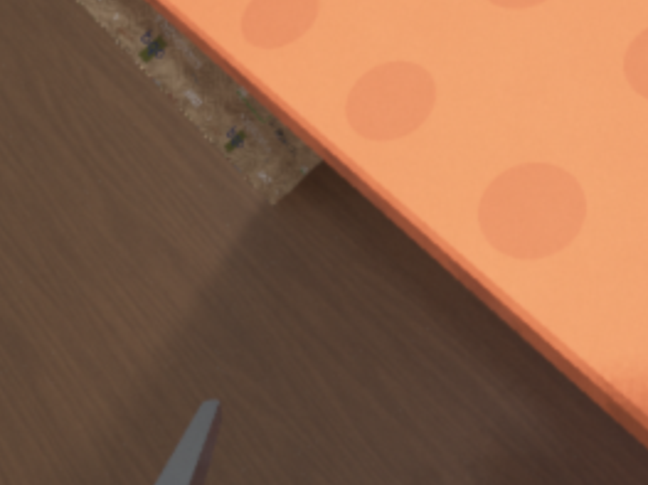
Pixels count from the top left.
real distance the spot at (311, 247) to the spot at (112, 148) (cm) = 37.7
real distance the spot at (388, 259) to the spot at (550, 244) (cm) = 79.7
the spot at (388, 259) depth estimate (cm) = 100.2
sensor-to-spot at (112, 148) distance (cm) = 124.7
